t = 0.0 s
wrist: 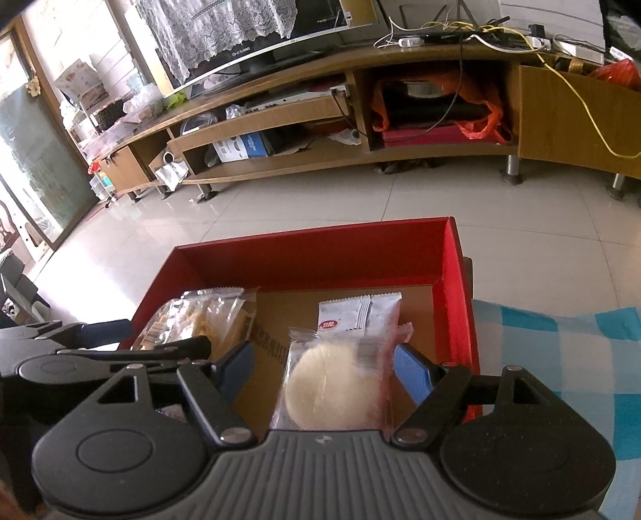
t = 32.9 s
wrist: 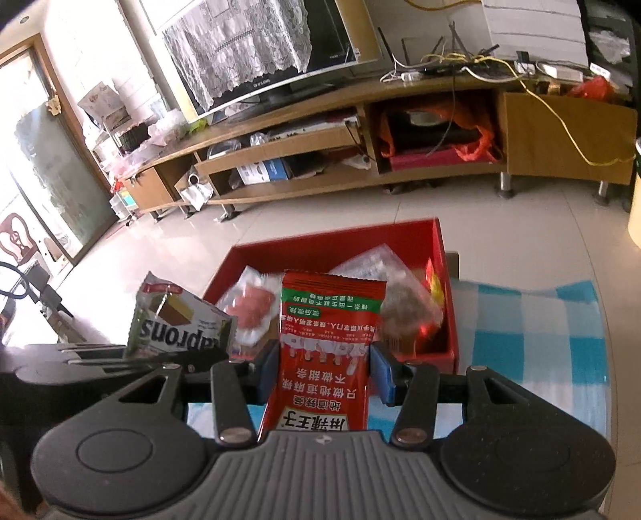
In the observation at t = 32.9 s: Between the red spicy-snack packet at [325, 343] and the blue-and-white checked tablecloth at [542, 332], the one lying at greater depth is the blue-and-white checked tablecloth.
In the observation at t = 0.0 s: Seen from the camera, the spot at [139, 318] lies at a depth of 246 mm.
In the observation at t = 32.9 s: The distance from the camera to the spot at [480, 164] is 732 mm.
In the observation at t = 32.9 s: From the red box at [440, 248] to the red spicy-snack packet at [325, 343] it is 202 mm.
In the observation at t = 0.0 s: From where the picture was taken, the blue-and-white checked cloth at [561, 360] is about 175 mm away.
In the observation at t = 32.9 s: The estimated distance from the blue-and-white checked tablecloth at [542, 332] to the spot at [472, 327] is 80 mm.
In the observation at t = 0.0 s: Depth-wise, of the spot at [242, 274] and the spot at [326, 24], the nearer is the spot at [242, 274].
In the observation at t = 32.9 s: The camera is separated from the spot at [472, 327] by 287 mm.
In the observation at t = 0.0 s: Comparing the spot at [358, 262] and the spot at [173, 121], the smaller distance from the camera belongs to the spot at [358, 262].
